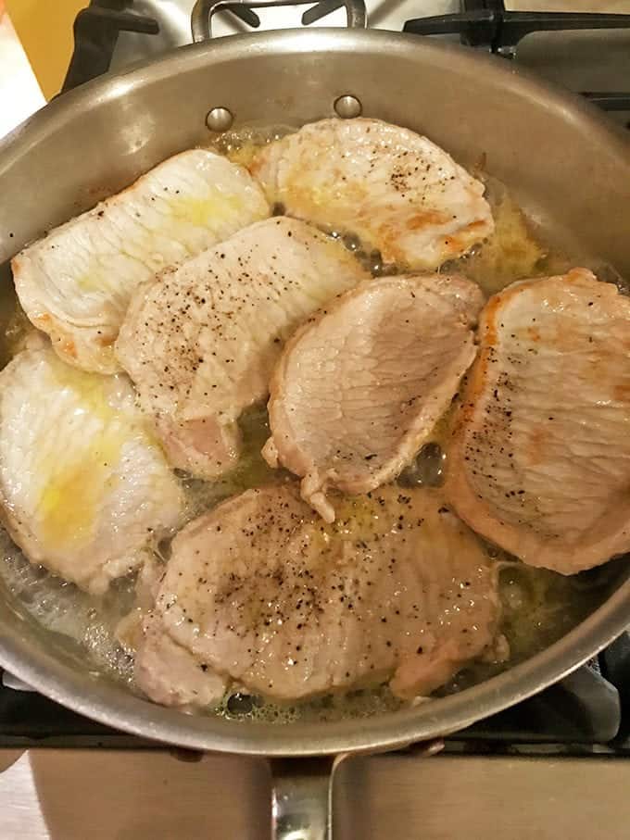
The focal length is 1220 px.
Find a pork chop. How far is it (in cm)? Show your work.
Position in the image: (330, 594)
Edge pixels: (160, 591), (497, 596)
Apparent span = sqrt((497 - 160)^2 + (596 - 591)^2) = 337 px
Real span: about 12.8 cm
Distance from the camera = focal length * real span / apparent span = 1220 * 12.8 / 337 = 46.3 cm
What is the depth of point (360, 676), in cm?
45.4
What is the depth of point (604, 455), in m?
0.482
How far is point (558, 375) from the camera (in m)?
0.500
